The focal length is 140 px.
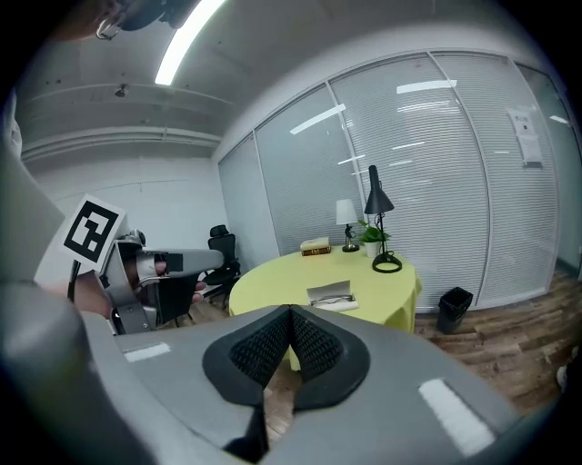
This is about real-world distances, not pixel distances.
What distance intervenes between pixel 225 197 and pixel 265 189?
1081 mm

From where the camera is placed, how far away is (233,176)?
2.11 metres

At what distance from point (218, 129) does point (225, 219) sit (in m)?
1.82

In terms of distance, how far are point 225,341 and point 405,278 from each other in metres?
0.65

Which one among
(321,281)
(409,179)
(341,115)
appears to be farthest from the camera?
(341,115)

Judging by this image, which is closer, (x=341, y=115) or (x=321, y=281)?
(x=321, y=281)

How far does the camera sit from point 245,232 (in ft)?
7.17

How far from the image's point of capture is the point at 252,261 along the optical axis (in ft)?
7.39

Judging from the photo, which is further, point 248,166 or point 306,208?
point 248,166

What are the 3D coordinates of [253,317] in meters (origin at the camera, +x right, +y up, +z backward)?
(-0.028, -0.060, -0.089)

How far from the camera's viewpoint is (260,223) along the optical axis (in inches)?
76.20

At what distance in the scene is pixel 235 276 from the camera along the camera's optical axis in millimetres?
2012

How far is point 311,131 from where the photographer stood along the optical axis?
3.980ft

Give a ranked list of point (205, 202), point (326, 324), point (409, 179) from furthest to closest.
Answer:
point (205, 202)
point (409, 179)
point (326, 324)

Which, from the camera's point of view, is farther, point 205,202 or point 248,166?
point 205,202

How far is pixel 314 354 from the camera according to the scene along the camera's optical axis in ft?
0.24

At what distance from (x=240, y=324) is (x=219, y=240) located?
243.2 cm

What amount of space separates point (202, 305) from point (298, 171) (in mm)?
2453

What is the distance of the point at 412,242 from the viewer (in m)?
0.91

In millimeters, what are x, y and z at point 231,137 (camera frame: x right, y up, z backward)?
(-1023, 1660, -1950)

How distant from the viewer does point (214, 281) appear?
1.79 m

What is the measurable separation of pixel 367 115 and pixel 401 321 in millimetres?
1459

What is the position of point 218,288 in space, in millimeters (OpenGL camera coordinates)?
(-1345, -1000, -2278)
